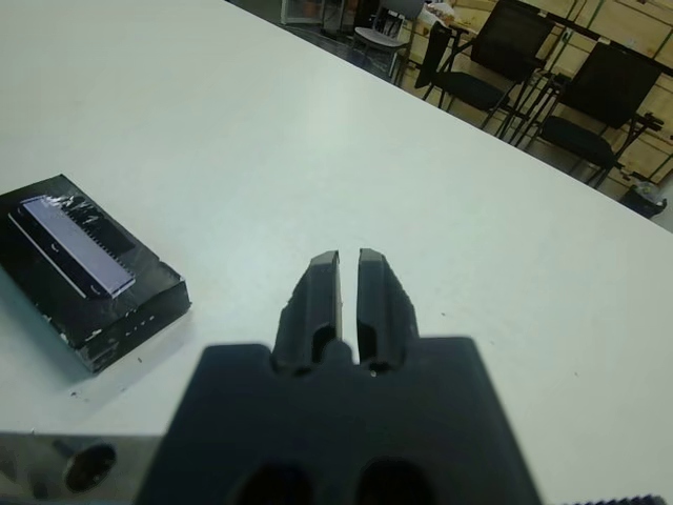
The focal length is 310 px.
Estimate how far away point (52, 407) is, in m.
0.135
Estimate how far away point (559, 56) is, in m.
2.181
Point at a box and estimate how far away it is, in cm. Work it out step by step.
Position in the image: (101, 288)
Endpoints: (39, 310), (120, 225)
Span in the image = √((120 - 39)² + (310 - 225)²) = 117 px
Actual span ≈ 6.0 cm
Depth = focal length · actual span / span in the image = 310 · 6.0 / 117 = 15.9 cm
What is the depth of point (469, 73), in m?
2.411
